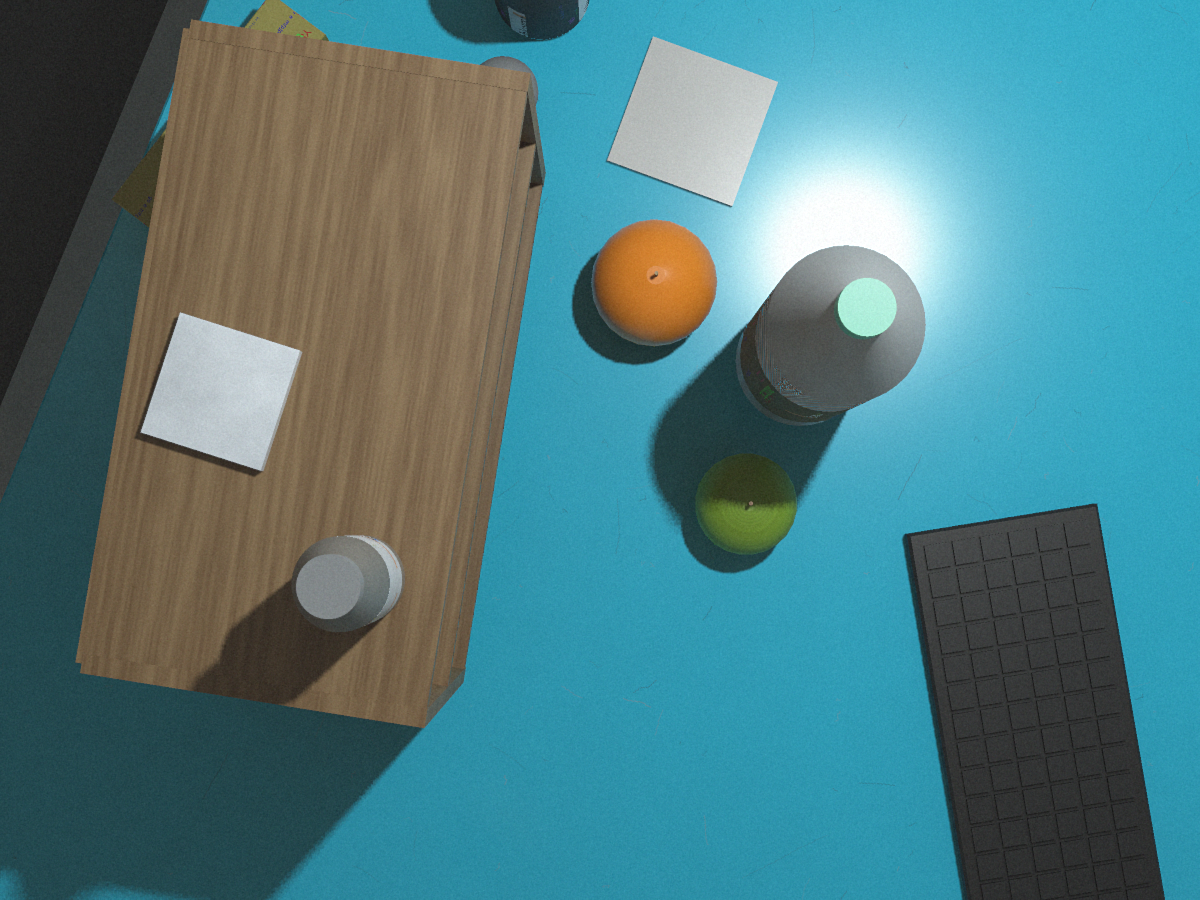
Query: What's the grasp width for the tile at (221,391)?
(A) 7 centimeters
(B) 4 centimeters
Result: (A)
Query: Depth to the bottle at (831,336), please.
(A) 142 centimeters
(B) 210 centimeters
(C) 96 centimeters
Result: (C)
